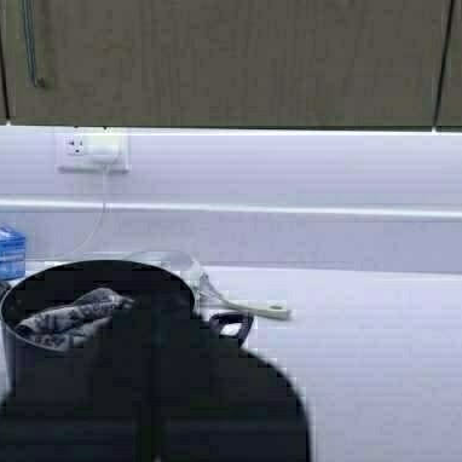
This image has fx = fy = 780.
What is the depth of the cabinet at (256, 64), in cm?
74.6
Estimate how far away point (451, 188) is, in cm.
110.0
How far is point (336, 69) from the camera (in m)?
0.728
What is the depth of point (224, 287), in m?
1.101
